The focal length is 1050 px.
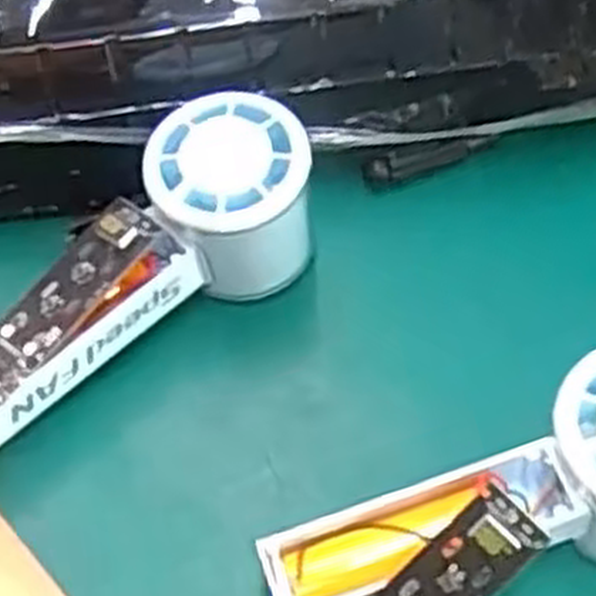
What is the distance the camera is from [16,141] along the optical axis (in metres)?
0.381

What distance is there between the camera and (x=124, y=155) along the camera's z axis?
1.299ft

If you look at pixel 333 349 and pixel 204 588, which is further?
pixel 333 349

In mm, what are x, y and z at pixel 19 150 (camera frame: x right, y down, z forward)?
(-102, -54, 385)

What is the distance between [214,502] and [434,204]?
0.149 m

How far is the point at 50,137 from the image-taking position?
15.04 inches

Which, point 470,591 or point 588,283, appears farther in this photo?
point 588,283

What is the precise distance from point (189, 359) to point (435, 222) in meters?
0.113

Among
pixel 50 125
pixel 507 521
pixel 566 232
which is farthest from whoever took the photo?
pixel 566 232

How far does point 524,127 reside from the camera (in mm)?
431

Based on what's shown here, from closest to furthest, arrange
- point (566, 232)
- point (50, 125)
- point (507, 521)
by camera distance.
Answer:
1. point (507, 521)
2. point (50, 125)
3. point (566, 232)

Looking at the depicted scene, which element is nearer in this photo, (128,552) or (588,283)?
(128,552)

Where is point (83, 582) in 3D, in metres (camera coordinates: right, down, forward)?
(-0.071, 0.093, 0.351)

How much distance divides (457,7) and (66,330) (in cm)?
18.1

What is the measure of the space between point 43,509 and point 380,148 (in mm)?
186

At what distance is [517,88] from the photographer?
0.412 metres

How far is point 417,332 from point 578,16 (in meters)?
0.134

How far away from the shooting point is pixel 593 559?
0.341 meters

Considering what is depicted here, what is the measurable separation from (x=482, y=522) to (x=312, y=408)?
98 mm

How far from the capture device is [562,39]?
400mm

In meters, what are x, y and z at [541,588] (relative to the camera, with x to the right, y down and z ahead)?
(0.077, 0.092, 0.339)

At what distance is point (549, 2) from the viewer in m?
0.388

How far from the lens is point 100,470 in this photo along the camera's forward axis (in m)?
0.370
